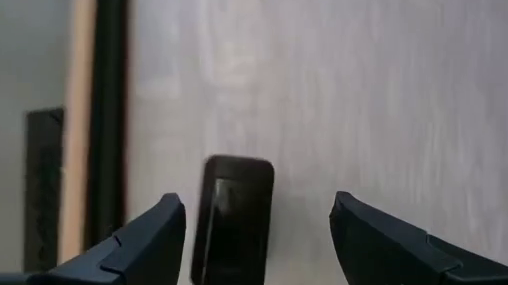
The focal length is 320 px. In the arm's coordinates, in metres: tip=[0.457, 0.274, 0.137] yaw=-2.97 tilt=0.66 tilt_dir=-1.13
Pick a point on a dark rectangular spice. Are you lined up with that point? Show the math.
Dark rectangular spice: at (233, 225)
Going straight down, the gripper lands at: (264, 217)
Error right in the image ≈ -0.013 m
Error up in the image ≈ -0.003 m
Image right, in the arm's axes = (cos(yaw), sin(yaw)) = (cos(-2.97), sin(-2.97)) = (-0.985, -0.171)
Image up, in the arm's axes = (-sin(yaw), cos(yaw)) = (0.171, -0.985)
Move = error right × image right + error up × image up = -0.013 × (-0.985, -0.171) + (-0.003) × (0.171, -0.985) = (0.012, 0.005) m
Goal = tip + move = (0.457, 0.274) + (0.012, 0.005) = (0.469, 0.279) m
Length of the move = √(0.012² + 0.005²) = 0.013 m
Lined up (within 0.02 m)? 0.013 < 0.02, so yes
